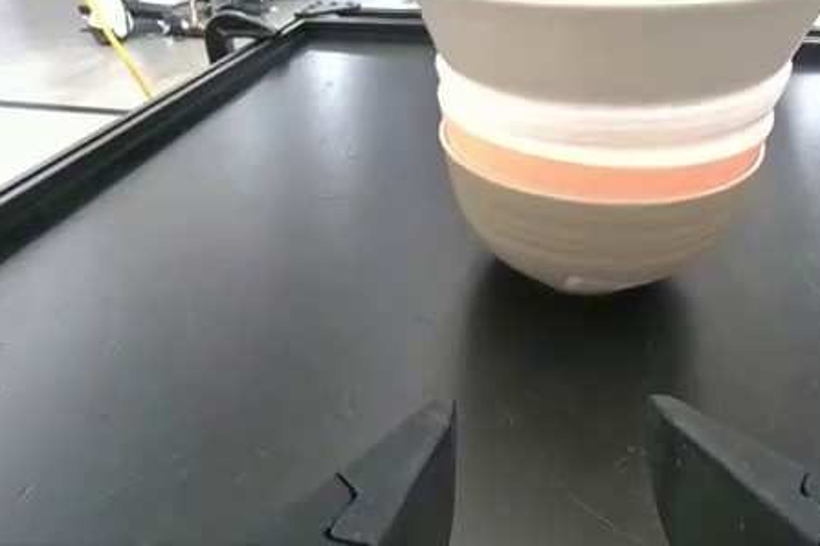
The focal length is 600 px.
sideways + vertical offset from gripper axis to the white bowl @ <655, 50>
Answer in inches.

Move the gripper 1.5 in to the right and 2.9 in up.

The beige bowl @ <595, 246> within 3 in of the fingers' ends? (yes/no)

no

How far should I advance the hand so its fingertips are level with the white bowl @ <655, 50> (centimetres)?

Around 10.7 cm to go.

